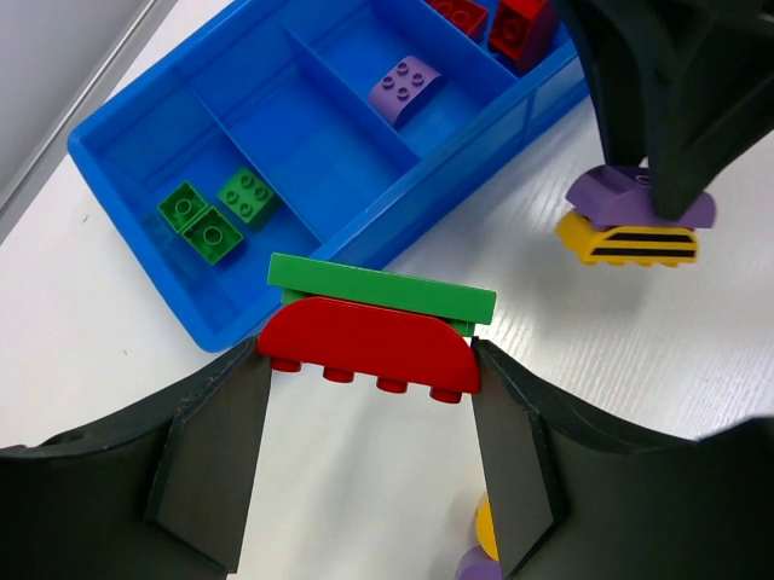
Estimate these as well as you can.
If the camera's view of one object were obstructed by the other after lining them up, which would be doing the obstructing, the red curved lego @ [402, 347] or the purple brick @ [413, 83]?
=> the red curved lego
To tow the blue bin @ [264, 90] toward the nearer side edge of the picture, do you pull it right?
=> no
